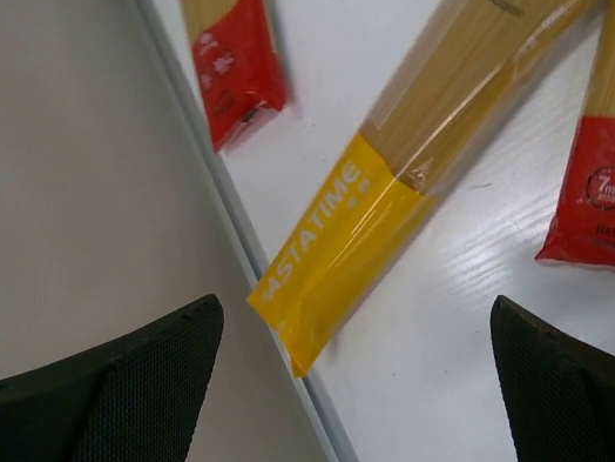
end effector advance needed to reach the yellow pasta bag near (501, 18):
15.5 centimetres
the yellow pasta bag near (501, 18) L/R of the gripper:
right
